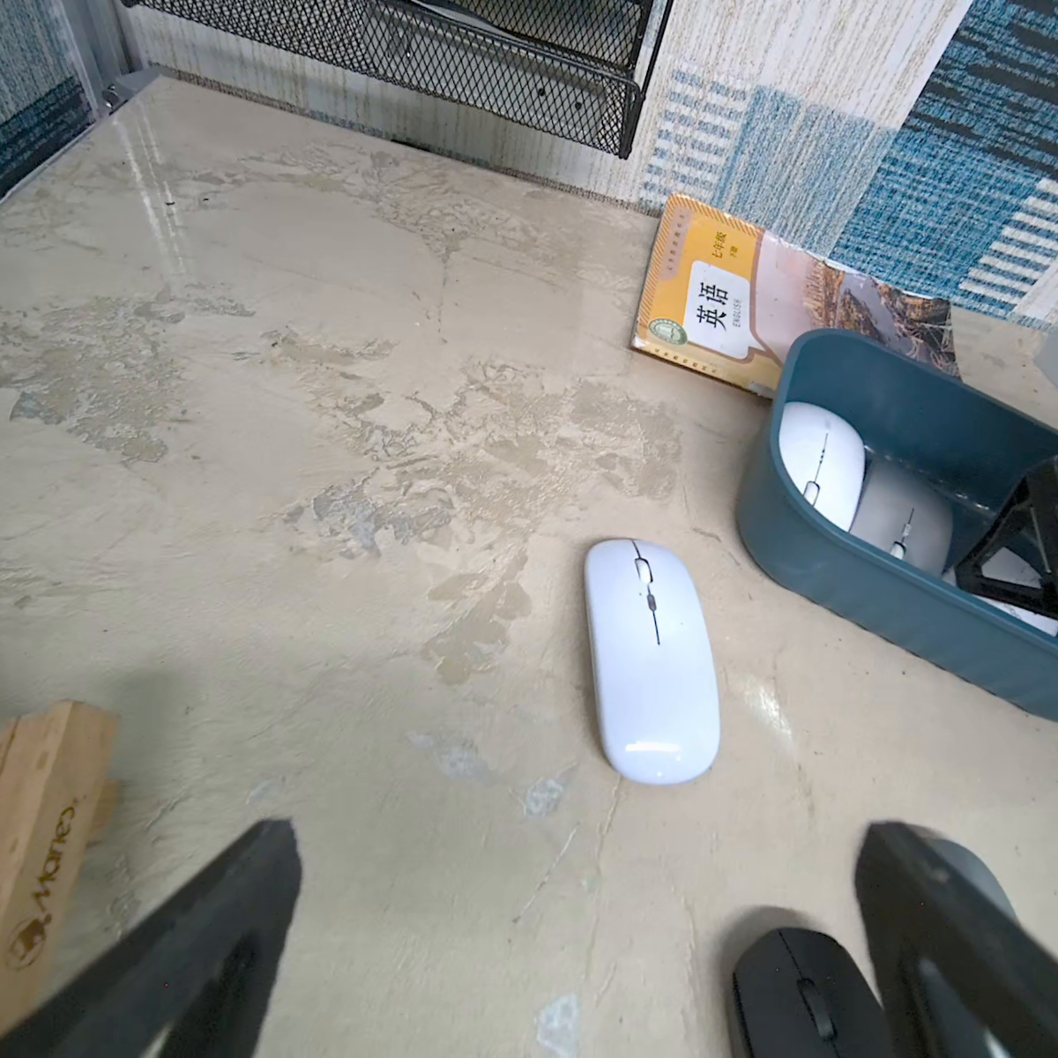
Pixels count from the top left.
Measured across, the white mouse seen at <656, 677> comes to 0.053 m.
